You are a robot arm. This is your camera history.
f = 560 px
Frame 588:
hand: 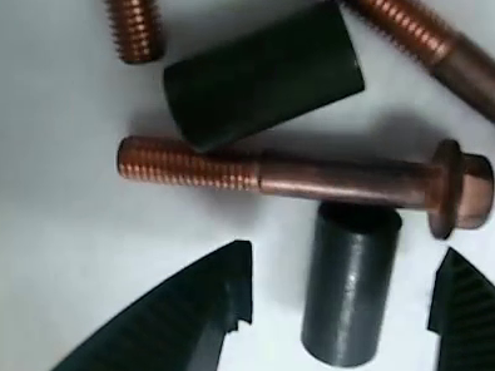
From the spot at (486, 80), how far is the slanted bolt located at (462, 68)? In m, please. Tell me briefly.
Estimated: 0.005 metres.
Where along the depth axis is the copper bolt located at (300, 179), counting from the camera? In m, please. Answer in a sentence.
I'd say 0.112 metres.
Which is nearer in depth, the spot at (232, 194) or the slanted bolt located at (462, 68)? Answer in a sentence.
The slanted bolt located at (462, 68) sits closer.
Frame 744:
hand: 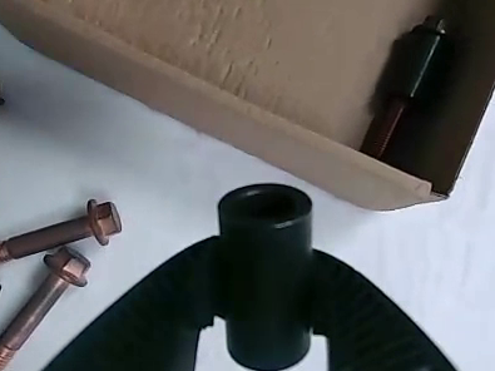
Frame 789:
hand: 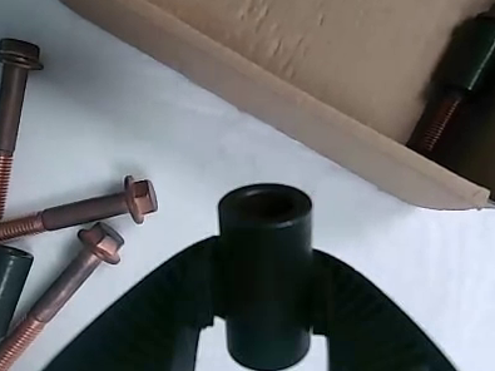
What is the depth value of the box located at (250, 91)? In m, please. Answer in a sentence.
The box located at (250, 91) sits about 0.215 metres away.
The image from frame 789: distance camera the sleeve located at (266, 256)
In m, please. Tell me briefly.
About 0.119 metres from the camera.
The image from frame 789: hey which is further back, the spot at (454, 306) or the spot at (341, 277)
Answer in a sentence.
The spot at (454, 306) lies farther out.
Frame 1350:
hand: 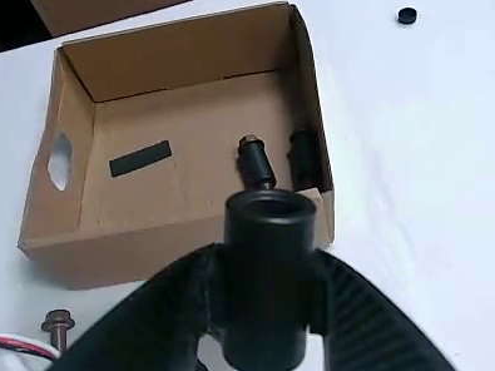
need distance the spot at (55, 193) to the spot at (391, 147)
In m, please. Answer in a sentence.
It's about 0.249 metres.
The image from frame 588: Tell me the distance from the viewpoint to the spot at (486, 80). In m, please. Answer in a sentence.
Its depth is about 0.102 metres.
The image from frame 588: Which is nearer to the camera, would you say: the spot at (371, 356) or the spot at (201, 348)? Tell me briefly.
Looks like the spot at (201, 348).
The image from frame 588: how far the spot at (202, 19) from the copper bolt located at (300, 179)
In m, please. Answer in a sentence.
That's roughly 0.037 metres.
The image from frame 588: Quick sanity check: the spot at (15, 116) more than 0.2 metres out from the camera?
No
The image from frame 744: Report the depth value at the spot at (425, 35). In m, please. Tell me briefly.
About 0.268 metres.
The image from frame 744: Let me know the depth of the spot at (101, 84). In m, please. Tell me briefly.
Close to 0.266 metres.
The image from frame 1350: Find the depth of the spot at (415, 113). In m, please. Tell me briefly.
0.445 metres from the camera.
